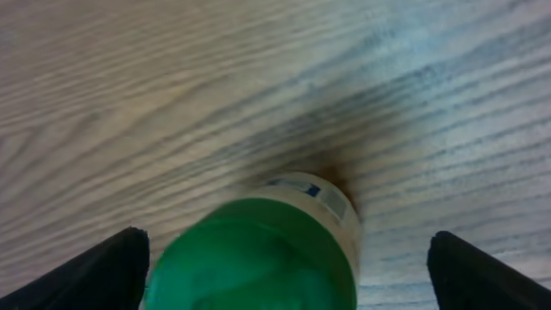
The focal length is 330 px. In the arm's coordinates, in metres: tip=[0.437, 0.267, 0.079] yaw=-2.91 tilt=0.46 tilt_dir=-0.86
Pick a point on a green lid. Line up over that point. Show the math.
Green lid: pixel (258, 254)
Going straight down, the gripper lands at: (289, 247)
Error right in the image ≈ -0.007 m
Error up in the image ≈ 0.000 m
Image right, in the arm's axes = (cos(yaw), sin(yaw)) = (cos(-2.91), sin(-2.91)) = (-0.973, -0.230)
Image up, in the arm's axes = (-sin(yaw), cos(yaw)) = (0.230, -0.973)
Move = error right × image right + error up × image up = -0.007 × (-0.973, -0.230) + 0.000 × (0.230, -0.973) = (0.007, 0.002) m
New position = tip + move = (0.437, 0.267) + (0.007, 0.002) = (0.444, 0.269) m
Distance to move = √(0.007² + 0.002²) = 0.007 m
Lined up before moving (within 0.02 m)? 0.007 < 0.02, so yes
